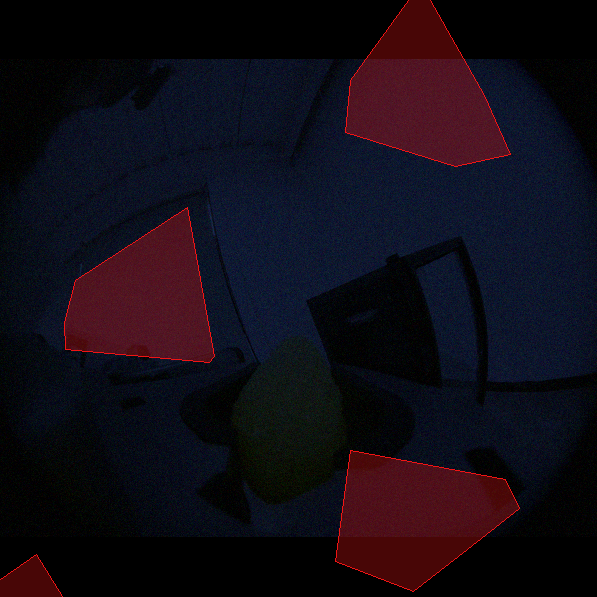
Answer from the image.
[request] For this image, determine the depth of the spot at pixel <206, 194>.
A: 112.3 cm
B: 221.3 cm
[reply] A: 112.3 cm
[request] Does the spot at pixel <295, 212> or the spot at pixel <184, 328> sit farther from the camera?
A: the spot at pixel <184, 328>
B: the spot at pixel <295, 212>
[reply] B: the spot at pixel <295, 212>
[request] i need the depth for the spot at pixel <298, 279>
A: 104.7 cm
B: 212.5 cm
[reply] A: 104.7 cm
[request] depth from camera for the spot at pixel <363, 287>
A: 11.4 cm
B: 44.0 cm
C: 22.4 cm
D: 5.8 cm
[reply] B: 44.0 cm
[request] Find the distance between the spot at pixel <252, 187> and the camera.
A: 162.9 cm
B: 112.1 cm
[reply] B: 112.1 cm
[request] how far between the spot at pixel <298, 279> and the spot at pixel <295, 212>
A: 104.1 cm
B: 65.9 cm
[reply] B: 65.9 cm
